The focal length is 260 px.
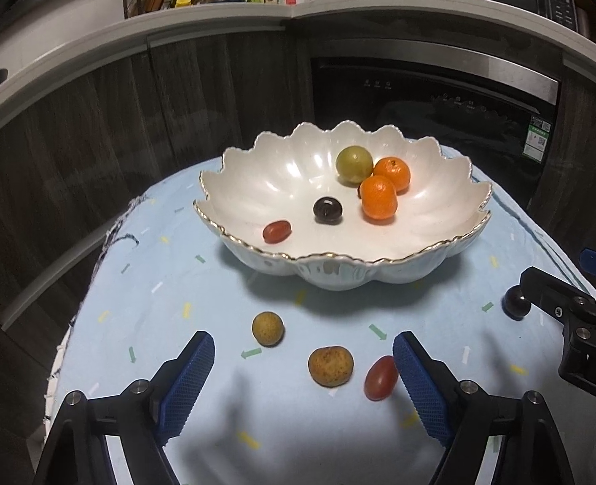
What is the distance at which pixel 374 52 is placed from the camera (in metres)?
0.45

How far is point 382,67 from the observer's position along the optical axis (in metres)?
0.46

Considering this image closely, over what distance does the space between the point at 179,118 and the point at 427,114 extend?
526 millimetres

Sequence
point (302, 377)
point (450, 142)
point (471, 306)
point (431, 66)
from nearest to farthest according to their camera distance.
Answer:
point (302, 377) → point (471, 306) → point (431, 66) → point (450, 142)

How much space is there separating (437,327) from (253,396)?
0.14 metres

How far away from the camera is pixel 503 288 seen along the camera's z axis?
0.18 m

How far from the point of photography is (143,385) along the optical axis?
65mm

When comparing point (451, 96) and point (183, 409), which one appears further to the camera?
point (451, 96)

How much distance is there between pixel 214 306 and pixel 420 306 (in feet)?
0.55

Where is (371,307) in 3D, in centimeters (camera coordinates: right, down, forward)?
(5.7, 4.9, 18.8)

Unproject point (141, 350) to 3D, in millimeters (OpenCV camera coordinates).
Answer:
(-127, 84, 168)

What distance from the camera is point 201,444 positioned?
0.376 ft

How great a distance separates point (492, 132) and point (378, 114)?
27.2 cm

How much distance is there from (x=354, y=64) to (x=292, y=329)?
0.60m

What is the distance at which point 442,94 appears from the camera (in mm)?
404

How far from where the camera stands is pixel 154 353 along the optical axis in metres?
0.17

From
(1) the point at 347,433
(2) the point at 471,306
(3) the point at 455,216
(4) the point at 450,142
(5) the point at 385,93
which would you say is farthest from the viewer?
(5) the point at 385,93

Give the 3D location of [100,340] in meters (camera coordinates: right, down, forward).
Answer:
(-0.182, 0.084, 0.172)

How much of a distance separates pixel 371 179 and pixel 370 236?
5.8cm

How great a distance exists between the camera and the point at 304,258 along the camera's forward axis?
14.1 centimetres

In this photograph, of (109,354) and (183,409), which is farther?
(109,354)

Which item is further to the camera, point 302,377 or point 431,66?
point 431,66

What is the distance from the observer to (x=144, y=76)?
0.36m
